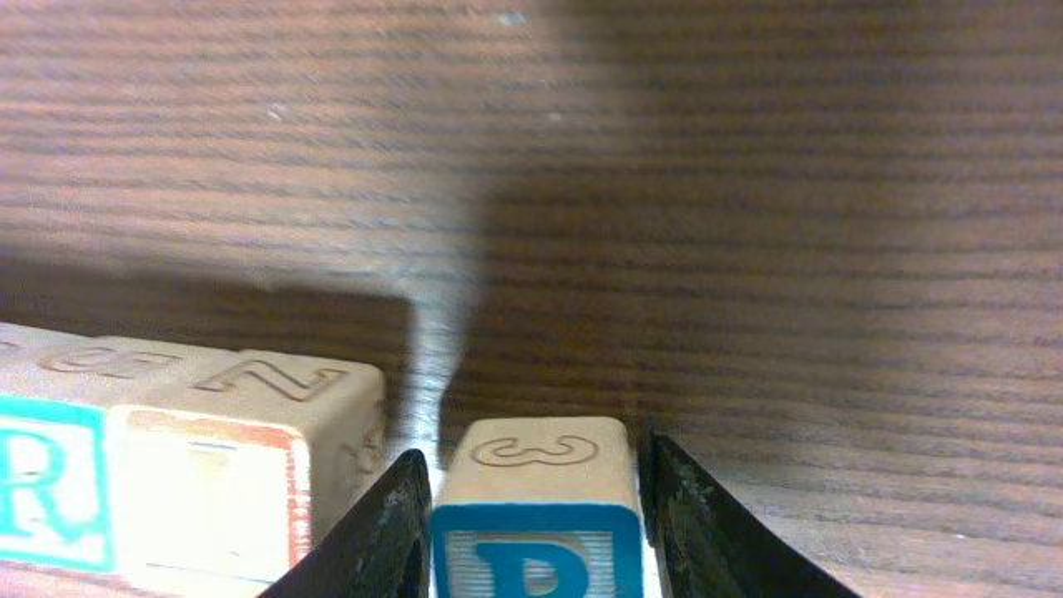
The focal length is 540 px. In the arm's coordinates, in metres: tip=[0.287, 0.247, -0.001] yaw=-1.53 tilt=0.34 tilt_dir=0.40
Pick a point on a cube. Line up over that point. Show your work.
Cube: at (537, 529)
Spot straight below the gripper: (525, 494)
Offset right in the image ≈ 0.004 m
Offset up in the image ≈ 0.006 m (measured parallel to the ground, though from here the point appears below the landing spot)
Image right, in the arm's axes = (cos(yaw), sin(yaw)) = (cos(-1.53), sin(-1.53)) = (0.041, -0.999)
Image up, in the arm's axes = (-sin(yaw), cos(yaw)) = (0.999, 0.041)
Move = offset right * image right + offset up * image up = 0.004 * (0.041, -0.999) + 0.006 * (0.999, 0.041) = (0.006, -0.004) m
Target = tip + move = (0.287, 0.247) + (0.006, -0.004) = (0.293, 0.243) m
Distance to move = sqrt(0.006^2 + (-0.004)^2) = 0.007 m
Lined up to begin with (within 0.02 m)? 0.007 < 0.02, so yes
